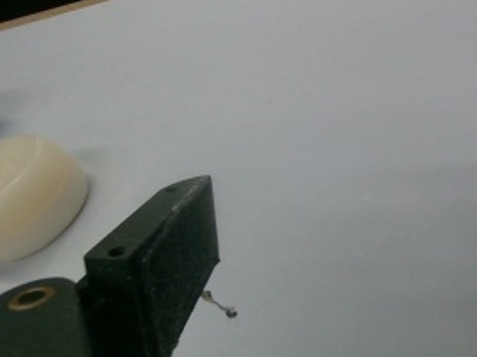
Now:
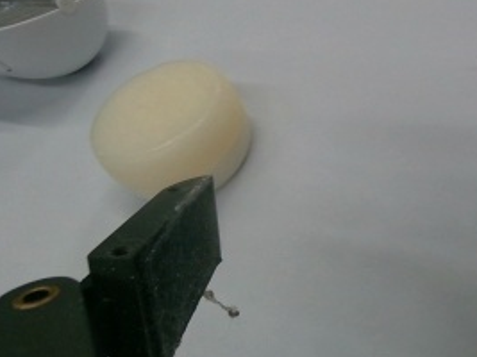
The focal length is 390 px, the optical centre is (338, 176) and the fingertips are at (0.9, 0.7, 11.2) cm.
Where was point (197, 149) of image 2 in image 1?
[14, 207]
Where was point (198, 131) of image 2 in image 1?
[16, 191]
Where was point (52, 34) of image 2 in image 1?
out of view
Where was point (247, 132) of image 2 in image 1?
[82, 187]
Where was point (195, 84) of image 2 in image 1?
[19, 152]
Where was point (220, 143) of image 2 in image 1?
[43, 198]
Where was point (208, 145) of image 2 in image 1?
[28, 201]
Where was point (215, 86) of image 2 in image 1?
[36, 151]
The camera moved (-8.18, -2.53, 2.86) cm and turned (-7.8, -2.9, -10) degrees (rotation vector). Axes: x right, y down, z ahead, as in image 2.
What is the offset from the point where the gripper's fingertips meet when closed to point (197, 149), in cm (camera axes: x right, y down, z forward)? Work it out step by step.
Match in image 1: (14, 207)
Lens distortion: small
Without the rotation = (14, 207) rotated by (7.8, 2.9, 10) degrees = (48, 101)
Disparity in x = 48 - 197 = -149 px
Pixels from centre = 48 - 338 = -290 px
Depth = (focal length * move right - pixels from centre * move ahead) / disparity = (390 * (-8.18) - (-290) * 2.86) / (-149) = (-3190.2 - (-829.4)) / (-149) = -2360.8 / (-149) = 15.8 cm
Right of the camera = (x - centre x) * depth / focal length = (197 - 338) * 15.8 / 390 = -5.7 cm
Down from the camera = (y - centre y) * depth / focal length = (149 - 176) * 15.8 / 390 = -1.1 cm
Offset = (right, down, depth) - fingertips = (-5.7, -1.1, 15.8) - (0.9, 0.7, 11.2) = (-6.6, -1.8, 4.6) cm
Between the fingers? no
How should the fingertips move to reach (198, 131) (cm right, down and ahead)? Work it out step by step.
Match in image 1: (16, 191)
Lens distortion: small
Without the rotation = (16, 191) rotated by (7.8, 2.9, 10) degrees = (51, 85)
Disparity in x = 51 - 198 = -147 px
Pixels from centre = 51 - 338 = -287 px
Depth = (focal length * move right - pixels from centre * move ahead) / disparity = (390 * (-8.18) - (-287) * 2.86) / (-147) = (-3190.2 - (-820.82)) / (-147) = -2369.38 / (-147) = 16.1 cm
Right of the camera = (x - centre x) * depth / focal length = (198 - 338) * 16.1 / 390 = -5.8 cm
Down from the camera = (y - centre y) * depth / focal length = (131 - 176) * 16.1 / 390 = -1.9 cm
Offset = (right, down, depth) - fingertips = (-5.8, -1.9, 16.1) - (0.9, 0.7, 11.2) = (-6.7, -2.6, 4.9) cm
Between the fingers? no
